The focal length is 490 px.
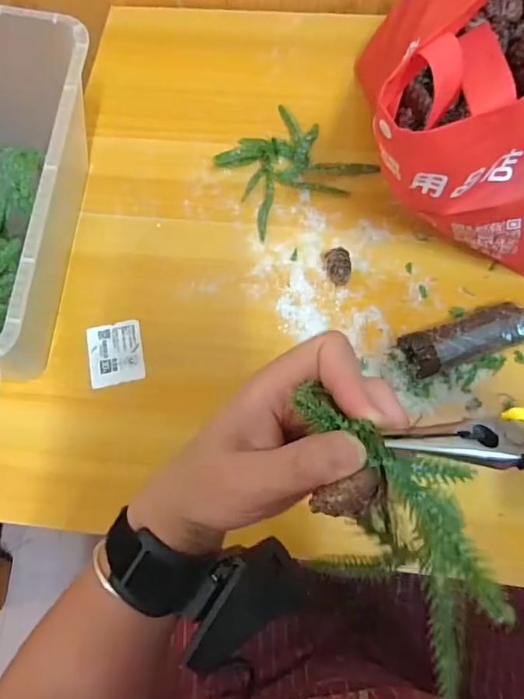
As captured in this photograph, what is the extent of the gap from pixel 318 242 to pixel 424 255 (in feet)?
0.332

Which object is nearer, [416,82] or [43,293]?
[416,82]

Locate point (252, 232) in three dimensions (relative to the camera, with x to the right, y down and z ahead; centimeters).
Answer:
(-1.0, -11.5, 48.8)

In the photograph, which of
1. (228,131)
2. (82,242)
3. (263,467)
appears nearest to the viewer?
(263,467)

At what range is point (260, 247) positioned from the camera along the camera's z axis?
0.482 m

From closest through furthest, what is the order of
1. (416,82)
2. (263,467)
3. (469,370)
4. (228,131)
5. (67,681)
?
(263,467), (67,681), (416,82), (469,370), (228,131)

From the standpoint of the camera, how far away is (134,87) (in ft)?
1.859

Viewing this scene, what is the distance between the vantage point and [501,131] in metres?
0.293

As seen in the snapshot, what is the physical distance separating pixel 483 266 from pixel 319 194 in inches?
6.80

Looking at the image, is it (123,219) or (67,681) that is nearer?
(67,681)

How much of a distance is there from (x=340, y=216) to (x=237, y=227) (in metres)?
0.103

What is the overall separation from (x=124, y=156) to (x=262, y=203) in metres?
0.163

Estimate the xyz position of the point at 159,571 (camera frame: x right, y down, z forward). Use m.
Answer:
(-0.050, 0.109, 0.243)

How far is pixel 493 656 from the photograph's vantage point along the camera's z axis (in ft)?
1.311

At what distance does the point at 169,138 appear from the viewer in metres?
0.542

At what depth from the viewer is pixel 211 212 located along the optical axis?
1.639 feet

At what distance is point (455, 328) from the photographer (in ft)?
1.379

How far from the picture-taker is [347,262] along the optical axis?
0.457 metres

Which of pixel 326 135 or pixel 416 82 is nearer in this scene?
pixel 416 82

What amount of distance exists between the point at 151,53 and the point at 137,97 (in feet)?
0.223

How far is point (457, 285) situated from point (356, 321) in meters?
0.102

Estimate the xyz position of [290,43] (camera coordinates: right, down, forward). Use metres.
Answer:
(0.033, -0.360, 0.582)

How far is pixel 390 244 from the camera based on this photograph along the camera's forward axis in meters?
0.475
